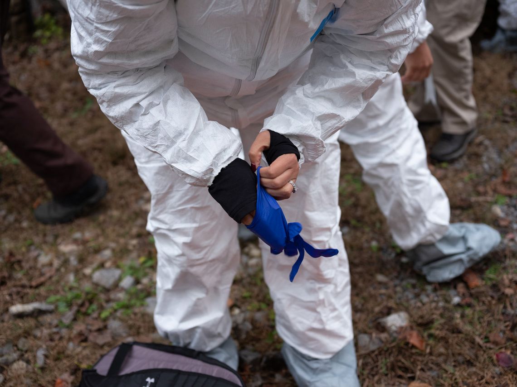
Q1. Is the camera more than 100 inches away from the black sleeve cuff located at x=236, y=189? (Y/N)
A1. N

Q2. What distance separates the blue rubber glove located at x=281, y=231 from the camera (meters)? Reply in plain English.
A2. Looking through the camera, the blue rubber glove located at x=281, y=231 is about 1.457 meters away.

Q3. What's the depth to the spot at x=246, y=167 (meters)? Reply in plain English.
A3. The spot at x=246, y=167 has a depth from the camera of 1.450 meters.

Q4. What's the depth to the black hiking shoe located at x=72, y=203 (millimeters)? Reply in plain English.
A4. From the viewpoint of this photo, the black hiking shoe located at x=72, y=203 is 2417 millimeters away.

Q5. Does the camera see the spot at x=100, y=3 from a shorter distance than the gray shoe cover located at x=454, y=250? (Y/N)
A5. Y

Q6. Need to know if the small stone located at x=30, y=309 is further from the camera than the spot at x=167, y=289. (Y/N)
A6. Y

